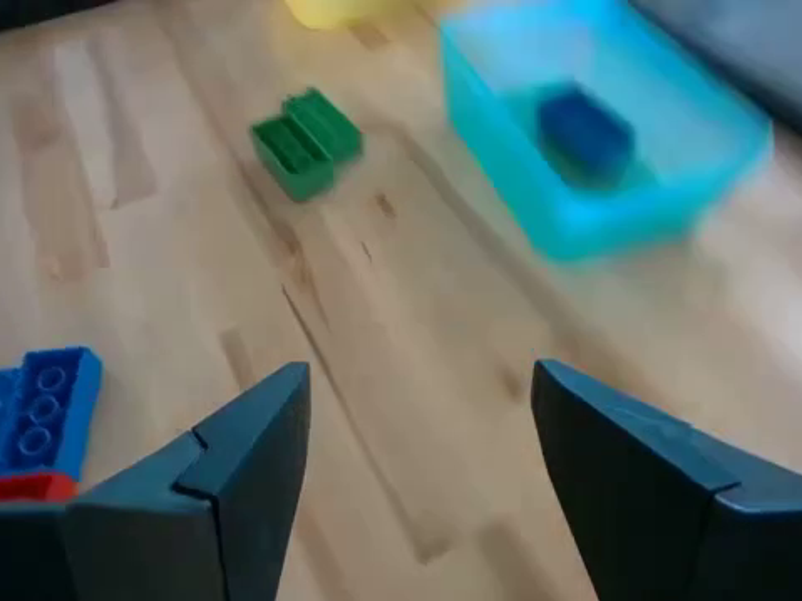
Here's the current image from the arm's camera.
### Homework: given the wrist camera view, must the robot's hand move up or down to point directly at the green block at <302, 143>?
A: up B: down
A: up

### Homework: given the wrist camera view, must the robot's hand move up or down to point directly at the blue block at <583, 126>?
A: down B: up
B: up

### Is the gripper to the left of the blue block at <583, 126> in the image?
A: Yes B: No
A: Yes

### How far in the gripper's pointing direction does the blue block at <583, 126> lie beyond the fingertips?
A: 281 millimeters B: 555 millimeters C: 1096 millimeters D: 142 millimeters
A: 281 millimeters

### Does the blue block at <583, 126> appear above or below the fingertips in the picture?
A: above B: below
A: above

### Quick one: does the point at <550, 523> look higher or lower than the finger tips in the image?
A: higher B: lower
B: lower

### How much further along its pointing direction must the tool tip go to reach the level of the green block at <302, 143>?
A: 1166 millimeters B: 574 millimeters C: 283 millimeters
C: 283 millimeters

